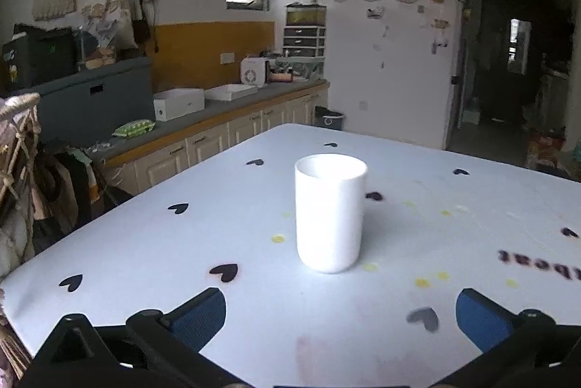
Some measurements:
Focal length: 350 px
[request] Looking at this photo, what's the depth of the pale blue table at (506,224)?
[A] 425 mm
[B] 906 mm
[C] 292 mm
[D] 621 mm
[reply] [A] 425 mm
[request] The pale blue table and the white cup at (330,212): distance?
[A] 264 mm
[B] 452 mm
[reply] [A] 264 mm
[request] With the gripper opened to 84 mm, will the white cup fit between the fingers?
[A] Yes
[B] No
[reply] [A] Yes
